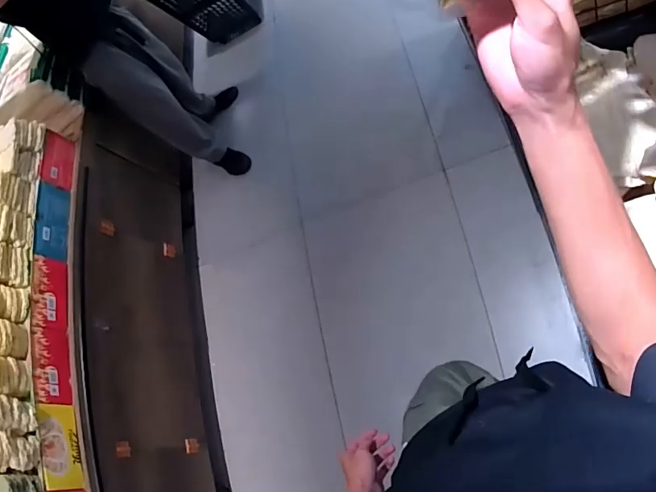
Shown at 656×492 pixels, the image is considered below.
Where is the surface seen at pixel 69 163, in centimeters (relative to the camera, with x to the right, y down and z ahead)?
(-103.2, -30.9, 175.0)

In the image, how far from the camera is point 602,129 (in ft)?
2.081

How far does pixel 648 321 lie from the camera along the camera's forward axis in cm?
34.6

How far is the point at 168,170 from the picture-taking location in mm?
2185

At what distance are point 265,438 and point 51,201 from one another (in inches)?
47.98

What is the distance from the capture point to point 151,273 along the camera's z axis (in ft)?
6.155

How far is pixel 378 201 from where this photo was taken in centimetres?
184.6

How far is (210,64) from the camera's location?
263.7 cm

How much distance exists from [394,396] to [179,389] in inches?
33.77

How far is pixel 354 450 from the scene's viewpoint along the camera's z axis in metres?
0.761

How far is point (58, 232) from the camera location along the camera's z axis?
1602 mm

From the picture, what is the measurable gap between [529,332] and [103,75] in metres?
1.850

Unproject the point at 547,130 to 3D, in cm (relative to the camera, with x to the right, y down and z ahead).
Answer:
(15.4, -8.1, 31.8)

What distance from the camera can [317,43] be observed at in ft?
7.296

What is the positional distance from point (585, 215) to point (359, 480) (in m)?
0.538

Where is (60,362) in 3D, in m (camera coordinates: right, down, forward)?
(-0.908, 0.397, 1.461)

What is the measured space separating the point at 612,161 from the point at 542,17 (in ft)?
1.496
